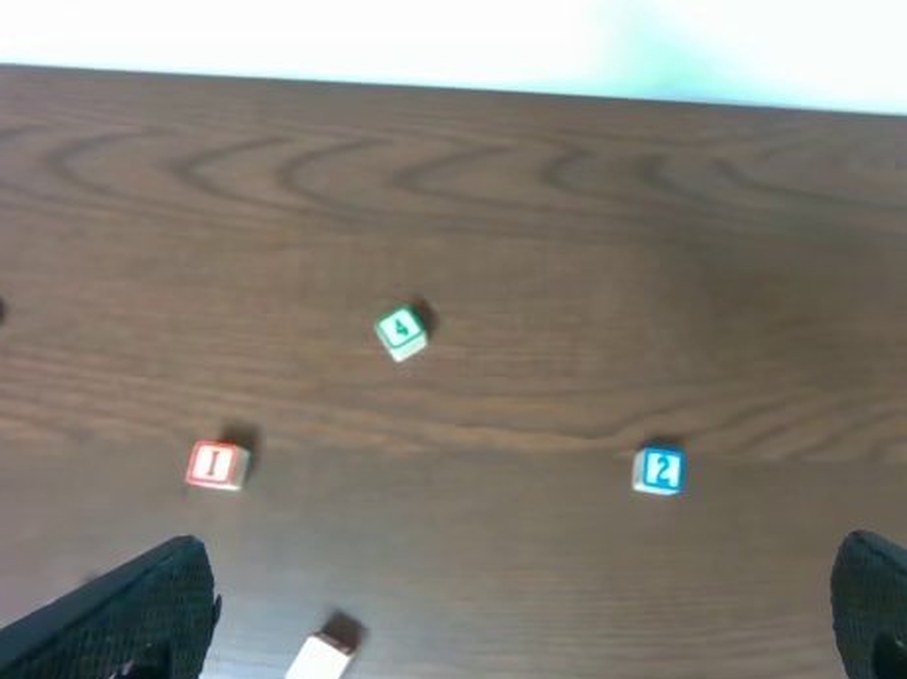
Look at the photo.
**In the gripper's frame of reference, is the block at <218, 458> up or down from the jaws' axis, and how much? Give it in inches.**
Down 7.6in.

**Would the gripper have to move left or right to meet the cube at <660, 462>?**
Right.

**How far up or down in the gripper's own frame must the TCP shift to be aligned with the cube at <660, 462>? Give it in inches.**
Down 8.2in.

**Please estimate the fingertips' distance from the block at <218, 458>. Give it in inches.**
16.9in.

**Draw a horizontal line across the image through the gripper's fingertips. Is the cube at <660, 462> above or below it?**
Above.

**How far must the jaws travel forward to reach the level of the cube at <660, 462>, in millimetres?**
334mm.

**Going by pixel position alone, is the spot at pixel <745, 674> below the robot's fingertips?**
Yes.

